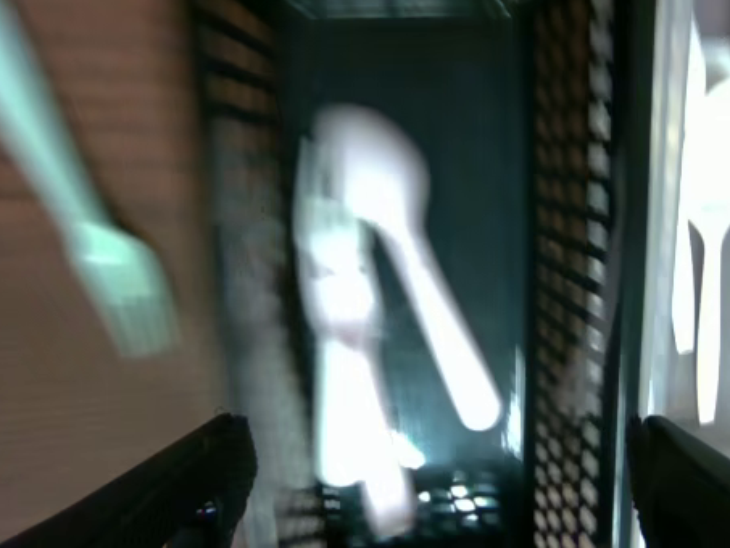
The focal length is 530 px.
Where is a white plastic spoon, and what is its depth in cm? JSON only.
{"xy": [382, 160], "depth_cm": 21.6}
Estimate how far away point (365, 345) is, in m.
0.231
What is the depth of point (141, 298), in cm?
22.4
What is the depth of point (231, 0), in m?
0.160
